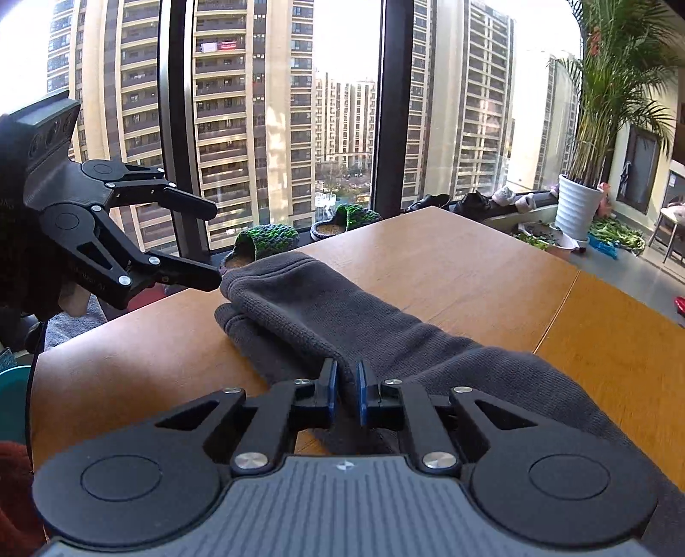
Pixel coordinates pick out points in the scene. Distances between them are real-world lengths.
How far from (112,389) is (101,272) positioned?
9.8cm

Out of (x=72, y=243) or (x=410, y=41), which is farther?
(x=410, y=41)

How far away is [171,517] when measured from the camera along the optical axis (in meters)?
0.036

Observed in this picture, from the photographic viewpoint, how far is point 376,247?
17.18 inches

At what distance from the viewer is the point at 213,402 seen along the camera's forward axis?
79mm

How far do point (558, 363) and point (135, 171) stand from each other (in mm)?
430

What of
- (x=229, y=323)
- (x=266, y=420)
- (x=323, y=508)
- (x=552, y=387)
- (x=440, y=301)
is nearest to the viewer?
(x=323, y=508)

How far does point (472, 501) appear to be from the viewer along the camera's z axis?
1.71 inches

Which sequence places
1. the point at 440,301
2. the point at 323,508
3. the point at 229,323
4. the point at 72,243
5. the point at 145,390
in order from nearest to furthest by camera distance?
the point at 323,508, the point at 72,243, the point at 145,390, the point at 229,323, the point at 440,301

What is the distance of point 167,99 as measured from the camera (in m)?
0.731

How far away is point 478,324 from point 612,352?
161 millimetres

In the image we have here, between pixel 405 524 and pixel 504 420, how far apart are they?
0.151 feet

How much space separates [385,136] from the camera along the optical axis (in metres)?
1.009

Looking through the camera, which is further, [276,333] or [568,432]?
[276,333]

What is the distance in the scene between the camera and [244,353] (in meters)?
0.215

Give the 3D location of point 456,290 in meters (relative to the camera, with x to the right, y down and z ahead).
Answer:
(0.123, 0.000, 0.339)

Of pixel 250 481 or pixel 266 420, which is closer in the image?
pixel 250 481

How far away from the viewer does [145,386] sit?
19.4 centimetres

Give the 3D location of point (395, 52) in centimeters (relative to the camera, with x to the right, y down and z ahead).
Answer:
(17.1, -79.9, 84.8)

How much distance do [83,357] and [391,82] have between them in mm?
1102

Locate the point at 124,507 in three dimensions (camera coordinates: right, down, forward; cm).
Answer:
(-3.7, 3.6, 3.5)

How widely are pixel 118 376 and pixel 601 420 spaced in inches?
13.60

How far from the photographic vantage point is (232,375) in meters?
0.215
